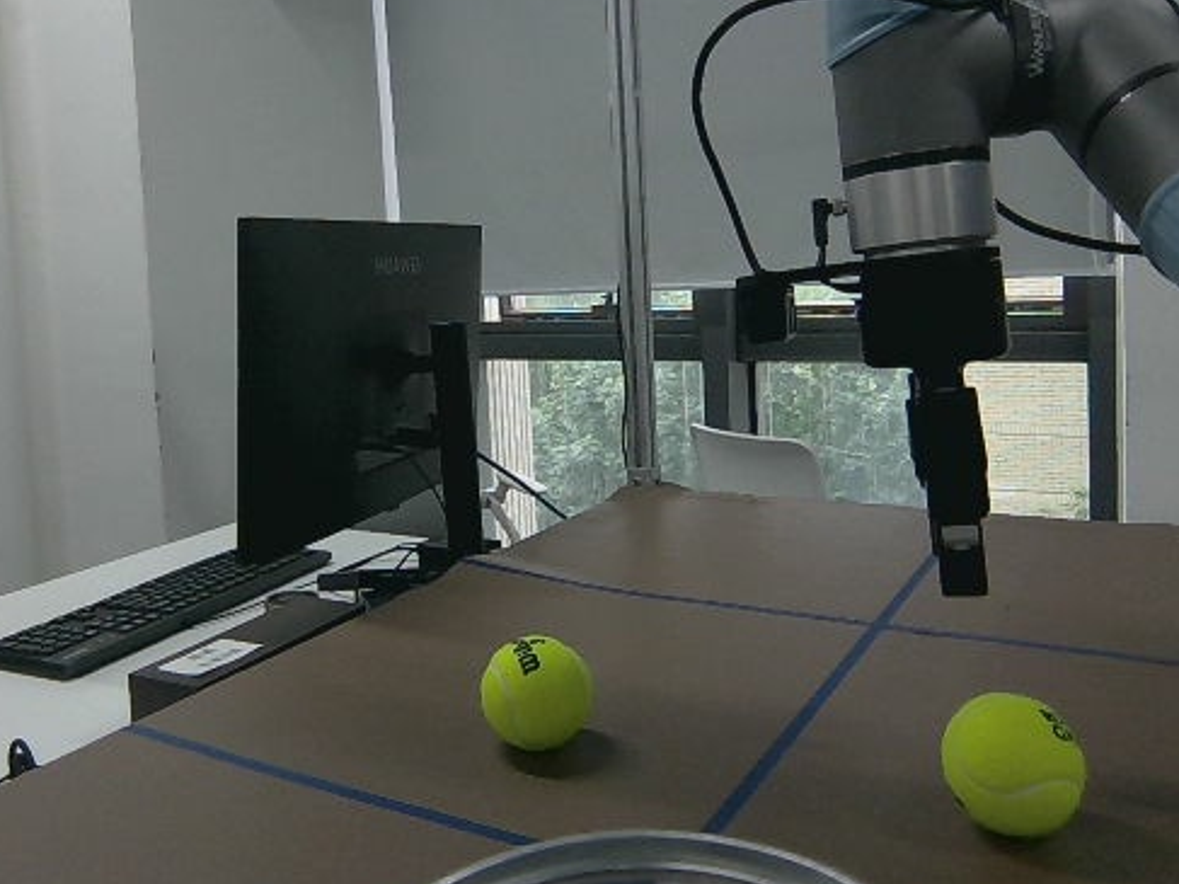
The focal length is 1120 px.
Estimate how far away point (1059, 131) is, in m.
0.59
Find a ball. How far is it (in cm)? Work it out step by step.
Pixel: (1013, 759)
Edge pixels: (1014, 693), (1014, 836)
Size in the image = 836 − 693 = 143 px
Real size ≈ 6.7 cm
Distance from the camera = focal length × real size / size in the image = 1120 × 6.7 / 143 = 52.5 cm
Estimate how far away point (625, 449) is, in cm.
140.4
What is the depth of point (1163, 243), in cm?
52.6
